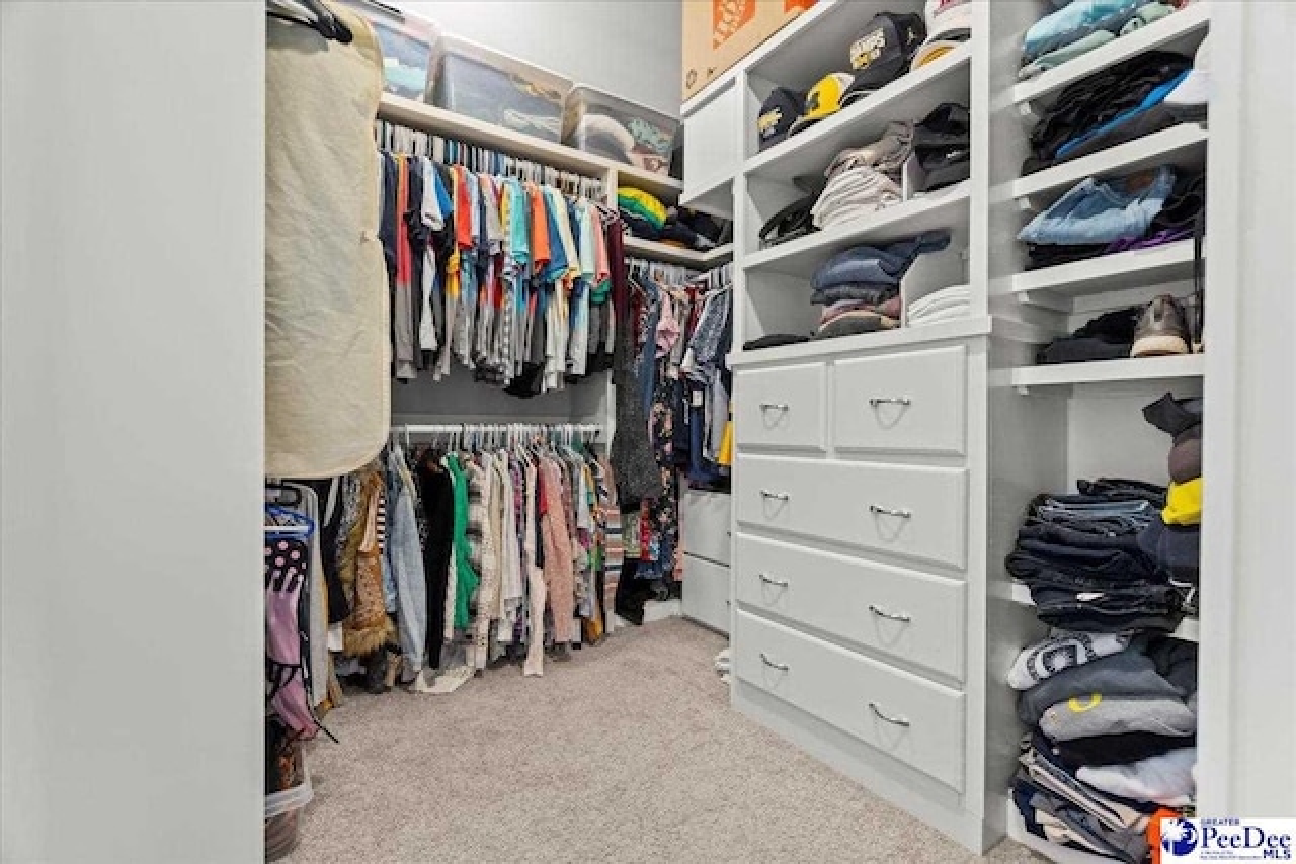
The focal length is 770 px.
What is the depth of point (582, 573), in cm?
250.4
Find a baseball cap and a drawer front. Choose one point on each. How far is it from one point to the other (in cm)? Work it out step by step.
Baseball cap: pixel (883, 51), depth ≈ 178.0 cm
Drawer front: pixel (857, 697), depth ≈ 168.9 cm
Gap in the image plane ≈ 147.2 cm
Depth gap = 178.0 − 168.9 = 9.1 cm
Straight-line distance = √(gap in the image plane² + depth gap²) = √(147.2² + 9.1²) = 147.5 cm
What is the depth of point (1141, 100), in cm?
137.6
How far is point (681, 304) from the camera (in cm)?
274.8
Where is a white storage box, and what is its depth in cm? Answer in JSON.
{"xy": [497, 88], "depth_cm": 246.6}
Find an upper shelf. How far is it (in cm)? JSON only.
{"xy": [521, 146], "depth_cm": 249.7}
